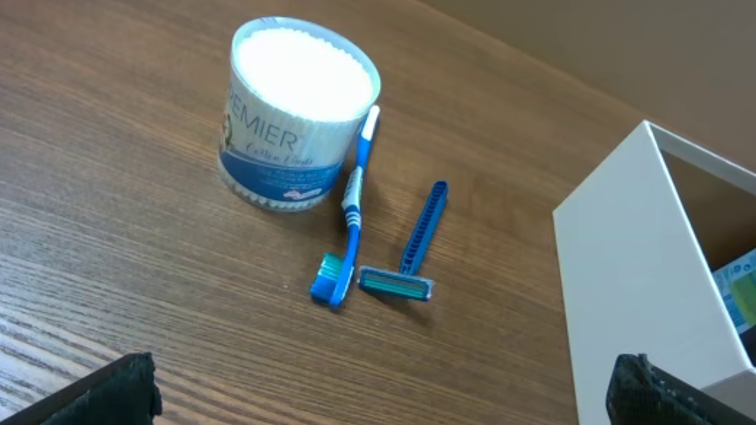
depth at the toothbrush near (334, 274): 10.2 in
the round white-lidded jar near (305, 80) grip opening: 2.6 in
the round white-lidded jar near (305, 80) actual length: 4.3 in
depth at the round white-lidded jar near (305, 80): 9.7 in
